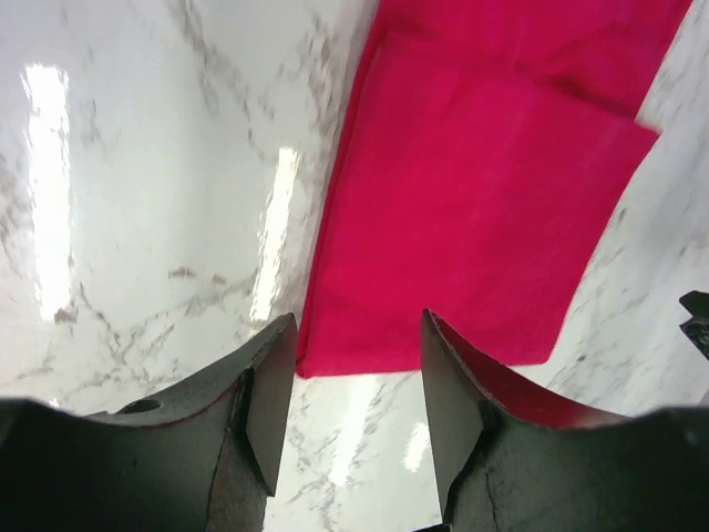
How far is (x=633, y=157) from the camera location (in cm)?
33.7

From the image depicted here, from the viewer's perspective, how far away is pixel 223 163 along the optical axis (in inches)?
8.82

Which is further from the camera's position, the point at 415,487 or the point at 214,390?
the point at 415,487

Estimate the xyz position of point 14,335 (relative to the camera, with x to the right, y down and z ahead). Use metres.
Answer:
(-0.177, 0.035, 0.220)

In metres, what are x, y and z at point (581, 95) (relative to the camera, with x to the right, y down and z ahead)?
(0.149, -0.116, 0.290)

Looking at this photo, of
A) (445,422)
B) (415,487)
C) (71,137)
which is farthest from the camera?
(415,487)

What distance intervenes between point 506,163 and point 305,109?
146 millimetres

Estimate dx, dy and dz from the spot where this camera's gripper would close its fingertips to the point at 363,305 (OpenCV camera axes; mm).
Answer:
(4, 7, 150)

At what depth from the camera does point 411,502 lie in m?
0.450

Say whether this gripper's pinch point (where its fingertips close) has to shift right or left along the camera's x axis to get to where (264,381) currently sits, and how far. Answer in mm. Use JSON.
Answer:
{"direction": "left", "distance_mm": 20}

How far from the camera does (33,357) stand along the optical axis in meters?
0.228

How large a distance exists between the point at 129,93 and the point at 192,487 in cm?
19.1

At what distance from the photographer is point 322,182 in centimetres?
25.2

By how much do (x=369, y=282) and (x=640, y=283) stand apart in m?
0.315

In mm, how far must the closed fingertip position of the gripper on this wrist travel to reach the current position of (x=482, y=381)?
68

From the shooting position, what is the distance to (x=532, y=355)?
1.272ft

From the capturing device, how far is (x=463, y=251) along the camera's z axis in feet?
1.034

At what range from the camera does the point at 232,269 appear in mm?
252

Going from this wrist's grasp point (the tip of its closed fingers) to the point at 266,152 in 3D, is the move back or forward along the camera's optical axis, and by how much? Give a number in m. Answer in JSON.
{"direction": "forward", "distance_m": 0.081}

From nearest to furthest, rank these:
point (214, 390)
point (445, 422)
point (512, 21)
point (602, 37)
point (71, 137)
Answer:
point (214, 390)
point (445, 422)
point (71, 137)
point (512, 21)
point (602, 37)

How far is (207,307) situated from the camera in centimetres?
25.7

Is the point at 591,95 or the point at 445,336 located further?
the point at 591,95

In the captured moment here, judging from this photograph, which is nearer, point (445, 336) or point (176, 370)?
point (445, 336)

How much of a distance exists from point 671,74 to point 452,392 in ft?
1.184

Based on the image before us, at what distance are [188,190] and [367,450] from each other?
10.69 inches

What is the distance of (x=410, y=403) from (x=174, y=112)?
0.944ft

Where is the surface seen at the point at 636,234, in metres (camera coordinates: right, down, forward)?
(0.255, -0.031, 0.398)
